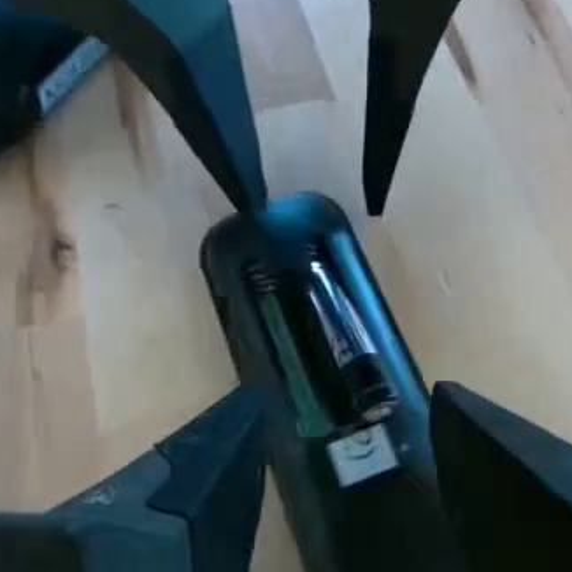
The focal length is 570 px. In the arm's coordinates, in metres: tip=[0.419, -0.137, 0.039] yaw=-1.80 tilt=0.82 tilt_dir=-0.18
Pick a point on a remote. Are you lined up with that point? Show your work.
Remote: pixel (314, 367)
Where the gripper would land if it went straight down: (352, 430)
Offset right in the picture ~ -0.008 m
Offset up in the picture ~ 0.015 m
Picture right, in the arm's axes = (cos(yaw), sin(yaw)) = (cos(-1.80), sin(-1.80)) = (-0.227, -0.974)
Picture up, in the arm's axes = (-sin(yaw), cos(yaw)) = (0.974, -0.227)
Move = offset right * picture right + offset up * picture up = -0.008 * (-0.227, -0.974) + 0.015 * (0.974, -0.227) = (0.016, 0.004) m
Target = tip + move = (0.419, -0.137) + (0.016, 0.004) = (0.435, -0.133) m
Distance to move = sqrt(0.016**2 + 0.004**2) = 0.016 m
Lined up (within 0.02 m)? 0.016 < 0.02, so yes
